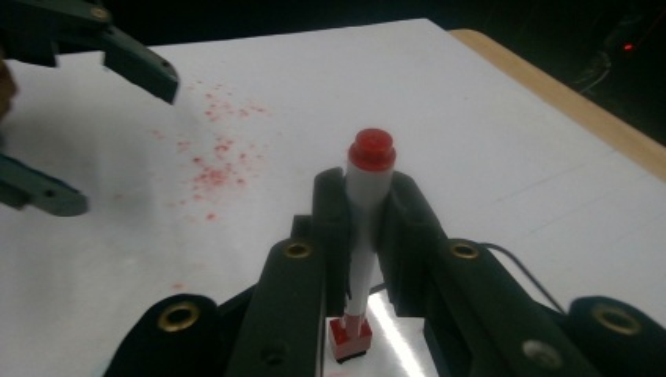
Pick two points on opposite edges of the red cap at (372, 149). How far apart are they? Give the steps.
Real span ≈ 1.0 cm
Edges: (372, 129), (372, 170)
Apparent span = 170 − 129 = 41 px
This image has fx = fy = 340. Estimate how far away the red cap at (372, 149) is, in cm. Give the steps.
Depth = focal length × real span / apparent span = 340 × 1.0 / 41 = 8.3 cm
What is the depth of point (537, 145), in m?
0.291
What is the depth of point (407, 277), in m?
0.080
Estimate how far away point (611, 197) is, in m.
0.257
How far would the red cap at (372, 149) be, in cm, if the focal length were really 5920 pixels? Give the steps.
Depth = focal length × real span / apparent span = 5920 × 1.0 / 41 = 144.4 cm
